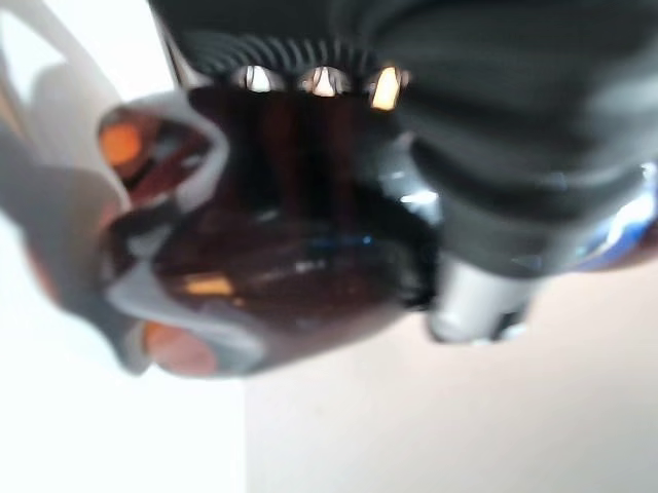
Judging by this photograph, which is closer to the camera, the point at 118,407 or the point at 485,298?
the point at 485,298

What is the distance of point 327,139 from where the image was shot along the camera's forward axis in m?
0.081

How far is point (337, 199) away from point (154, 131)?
0.049m

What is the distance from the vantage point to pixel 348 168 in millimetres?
81

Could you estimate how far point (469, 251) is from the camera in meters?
0.073

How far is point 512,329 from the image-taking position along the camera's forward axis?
0.295 feet

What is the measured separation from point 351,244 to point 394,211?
0.049 ft

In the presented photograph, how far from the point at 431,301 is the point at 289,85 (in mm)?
69

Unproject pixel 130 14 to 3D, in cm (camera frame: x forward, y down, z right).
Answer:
(14.7, -11.5, -9.5)

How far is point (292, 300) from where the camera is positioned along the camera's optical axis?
8.6 cm

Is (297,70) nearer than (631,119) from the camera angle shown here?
No

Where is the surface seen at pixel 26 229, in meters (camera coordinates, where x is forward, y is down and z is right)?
(0.082, -0.009, -0.080)

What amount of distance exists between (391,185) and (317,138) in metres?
0.022

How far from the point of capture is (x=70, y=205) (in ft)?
0.321

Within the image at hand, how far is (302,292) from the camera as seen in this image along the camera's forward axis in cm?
8.5

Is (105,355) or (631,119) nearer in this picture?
(631,119)

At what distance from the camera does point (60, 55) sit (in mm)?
99

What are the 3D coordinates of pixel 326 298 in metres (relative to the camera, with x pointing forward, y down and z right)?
(0.087, 0.009, -0.003)

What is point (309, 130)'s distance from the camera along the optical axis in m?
0.080

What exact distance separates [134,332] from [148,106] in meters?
0.080

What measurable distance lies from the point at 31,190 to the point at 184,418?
113mm

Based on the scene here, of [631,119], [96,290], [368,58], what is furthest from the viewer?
[96,290]

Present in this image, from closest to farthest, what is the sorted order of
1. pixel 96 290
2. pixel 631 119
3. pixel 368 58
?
pixel 631 119 → pixel 368 58 → pixel 96 290
